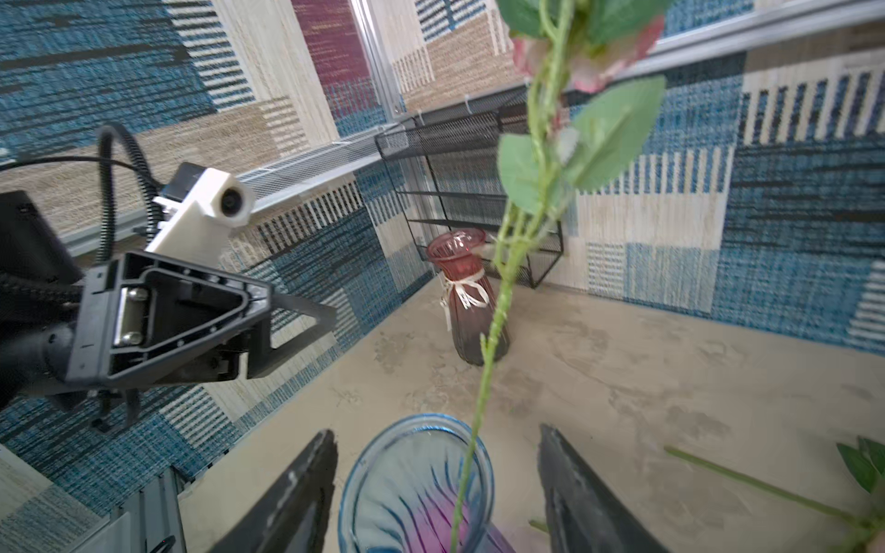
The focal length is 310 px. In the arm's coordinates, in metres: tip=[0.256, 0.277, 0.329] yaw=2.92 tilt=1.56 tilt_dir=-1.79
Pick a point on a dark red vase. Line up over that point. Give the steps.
Dark red vase: pixel (453, 246)
Going straight down, the gripper lands: below the image
Offset right in the image ≈ -0.003 m
Offset up in the image ≈ 0.403 m
Image right, in the arm's axes = (cos(yaw), sin(yaw)) = (cos(2.92), sin(2.92)) = (-0.976, 0.220)
Image up, in the arm's axes = (-sin(yaw), cos(yaw)) = (-0.220, -0.976)
Move = offset right × image right + offset up × image up = -0.003 × (-0.976, 0.220) + 0.403 × (-0.220, -0.976) = (-0.086, -0.394) m
Goal = tip + move = (0.256, 0.277) + (-0.086, -0.394) = (0.170, -0.117) m
Distance to move = √((-0.086)² + (-0.394)²) = 0.403 m
Already lined up (within 0.02 m)? 0.403 ≥ 0.02, so no
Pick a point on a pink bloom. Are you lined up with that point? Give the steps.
Pink bloom: pixel (616, 58)
Going straight down, the gripper lands: below the image
Offset right in the image ≈ 0.106 m
Offset up in the image ≈ 0.100 m
Image right, in the arm's axes = (cos(yaw), sin(yaw)) = (cos(2.92), sin(2.92)) = (-0.976, 0.220)
Image up, in the arm's axes = (-sin(yaw), cos(yaw)) = (-0.220, -0.976)
Move = offset right × image right + offset up × image up = 0.106 × (-0.976, 0.220) + 0.100 × (-0.220, -0.976) = (-0.125, -0.074) m
Goal = tip + move = (0.256, 0.277) + (-0.125, -0.074) = (0.131, 0.203) m
Distance to move = √((-0.125)² + (-0.074)²) = 0.145 m
Lined up (within 0.02 m)? 0.145 ≥ 0.02, so no
